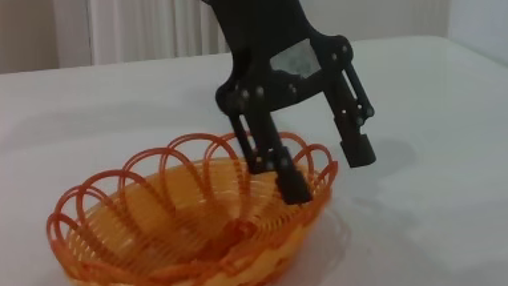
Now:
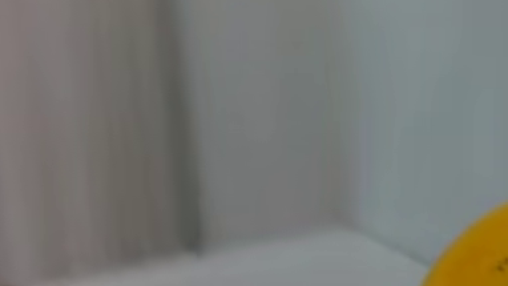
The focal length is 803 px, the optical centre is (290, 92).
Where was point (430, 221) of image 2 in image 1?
[504, 20]
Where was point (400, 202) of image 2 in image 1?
[476, 2]
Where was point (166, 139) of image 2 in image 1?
out of view
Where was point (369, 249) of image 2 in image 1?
[440, 46]
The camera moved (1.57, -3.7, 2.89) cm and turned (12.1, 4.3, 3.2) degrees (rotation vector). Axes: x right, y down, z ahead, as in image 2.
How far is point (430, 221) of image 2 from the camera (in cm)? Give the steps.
In image 1: (504, 20)
Lens distortion: small
Without the rotation = (504, 20) rotated by (-12.1, -4.3, -3.2) degrees = (441, 180)
Parallax in y = 180 − 221 = -41 px
Pixels from centre = 180 − 92 = 88 px
Depth = (focal length × move down − pixels from centre × move ahead) / parallax = (803 × (-3.7) − 88 × 2.89) / (-41) = (-2971.1 − 254.32) / (-41) = -3225.42 / (-41) = 78.7 cm
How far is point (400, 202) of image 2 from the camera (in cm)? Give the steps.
In image 1: (476, 2)
Lens distortion: small
Without the rotation = (476, 2) rotated by (-12.1, -4.3, -3.2) degrees = (412, 164)
Parallax in y = 164 − 202 = -38 px
Pixels from centre = 164 − 92 = 72 px
Depth = (focal length × move down − pixels from centre × move ahead) / parallax = (803 × (-3.7) − 72 × 2.89) / (-38) = (-2971.1 − 208.08) / (-38) = -3179.18 / (-38) = 83.7 cm
